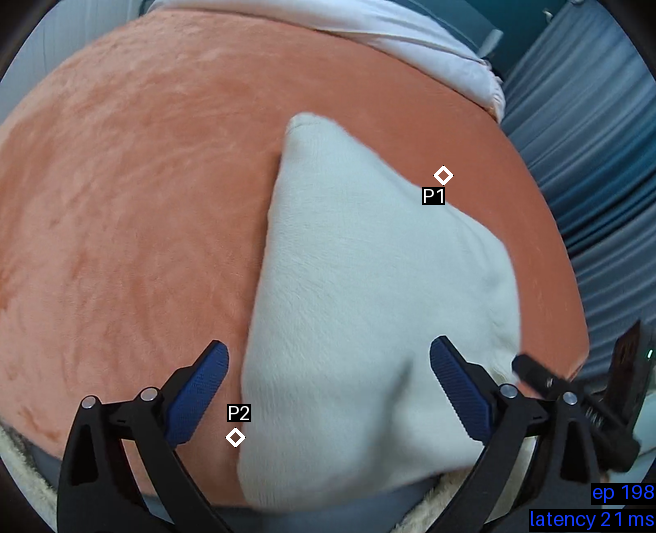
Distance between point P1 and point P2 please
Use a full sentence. distance from point P1 to point P2 is roughly 43.4 cm
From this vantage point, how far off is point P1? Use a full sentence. The depth of point P1 is 36.7 cm.
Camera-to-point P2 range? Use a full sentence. The distance from the camera to point P2 is 12.9 cm.
